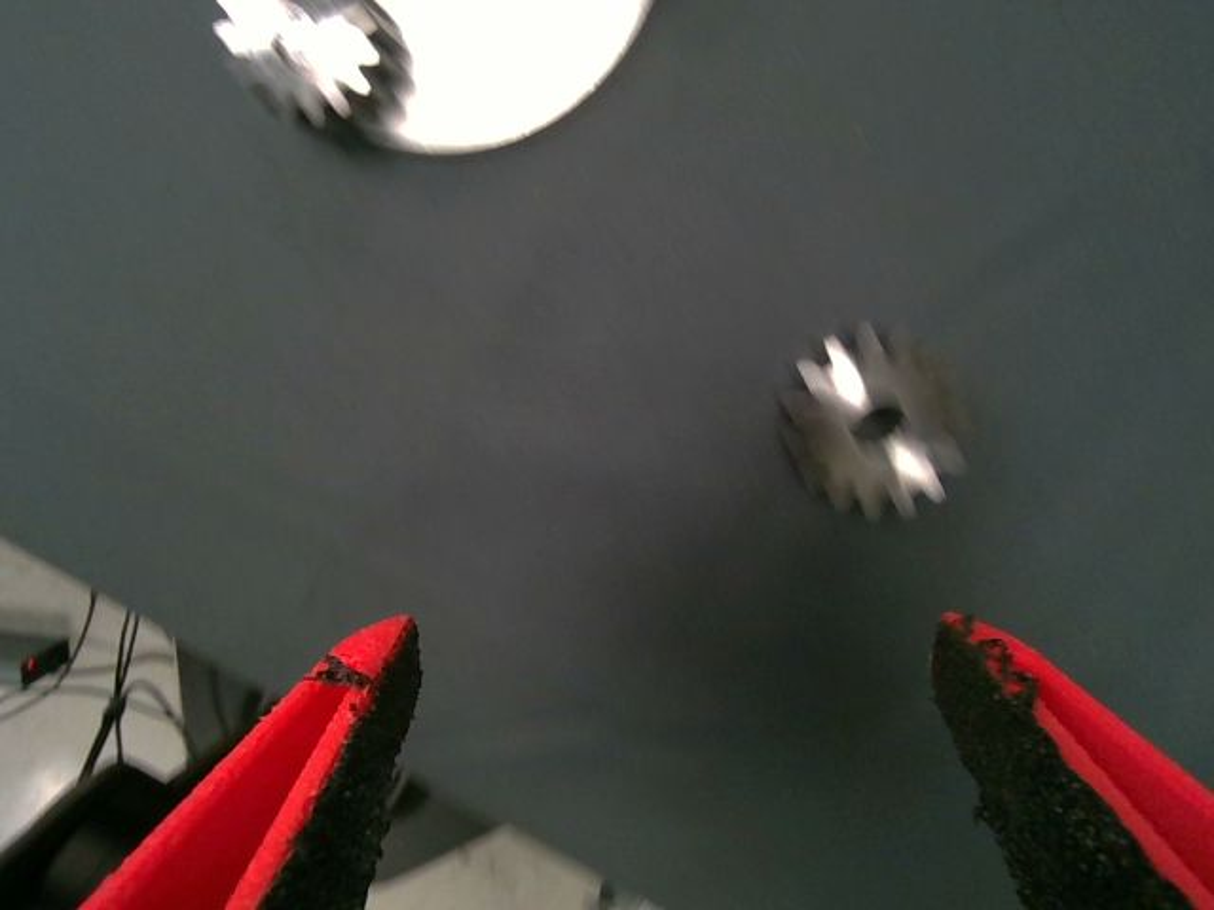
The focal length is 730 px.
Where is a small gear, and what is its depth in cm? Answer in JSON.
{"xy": [875, 418], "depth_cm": 22.7}
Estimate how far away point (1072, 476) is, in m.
0.237
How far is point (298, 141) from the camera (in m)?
0.207
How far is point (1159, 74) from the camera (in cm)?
19.7
